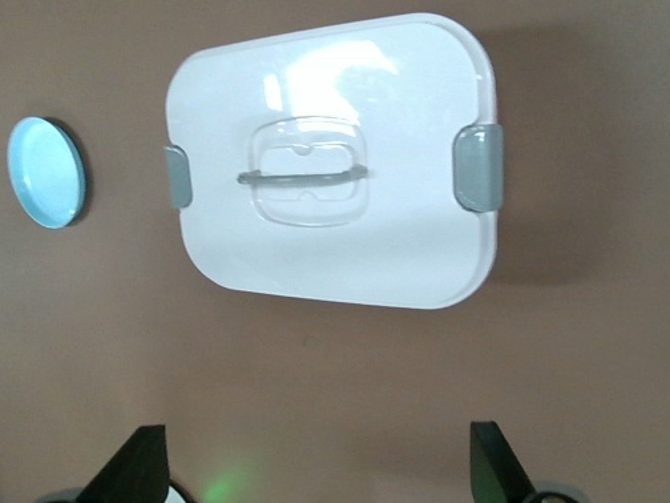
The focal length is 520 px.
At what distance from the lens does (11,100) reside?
0.903 meters

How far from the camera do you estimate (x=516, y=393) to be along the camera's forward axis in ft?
1.894

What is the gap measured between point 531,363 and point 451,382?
99 mm

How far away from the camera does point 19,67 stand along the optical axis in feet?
2.859

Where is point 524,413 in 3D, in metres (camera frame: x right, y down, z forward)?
(0.216, 0.184, 0.578)

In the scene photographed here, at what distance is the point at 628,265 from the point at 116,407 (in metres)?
0.882

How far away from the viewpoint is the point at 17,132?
2.937 ft

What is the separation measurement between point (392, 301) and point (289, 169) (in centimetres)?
15.3

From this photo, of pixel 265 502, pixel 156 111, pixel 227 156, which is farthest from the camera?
pixel 265 502

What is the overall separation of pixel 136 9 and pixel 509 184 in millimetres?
562

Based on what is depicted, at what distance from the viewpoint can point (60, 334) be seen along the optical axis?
997 mm

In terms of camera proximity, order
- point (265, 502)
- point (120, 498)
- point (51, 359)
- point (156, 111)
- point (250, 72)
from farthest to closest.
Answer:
point (51, 359) → point (265, 502) → point (156, 111) → point (250, 72) → point (120, 498)

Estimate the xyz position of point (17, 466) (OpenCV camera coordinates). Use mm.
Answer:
(-734, 498, 1212)

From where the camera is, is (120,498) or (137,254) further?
(137,254)

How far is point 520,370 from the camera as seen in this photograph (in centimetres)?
56.9

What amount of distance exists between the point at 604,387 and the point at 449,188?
299 mm

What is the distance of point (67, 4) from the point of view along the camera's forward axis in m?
0.780

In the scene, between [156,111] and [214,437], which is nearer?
[156,111]

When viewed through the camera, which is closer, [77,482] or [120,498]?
[120,498]

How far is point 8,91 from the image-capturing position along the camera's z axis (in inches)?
35.37

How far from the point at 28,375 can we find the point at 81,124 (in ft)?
1.917

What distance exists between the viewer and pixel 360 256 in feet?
1.516

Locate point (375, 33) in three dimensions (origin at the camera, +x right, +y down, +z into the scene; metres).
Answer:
(0.032, -0.172, 0.403)
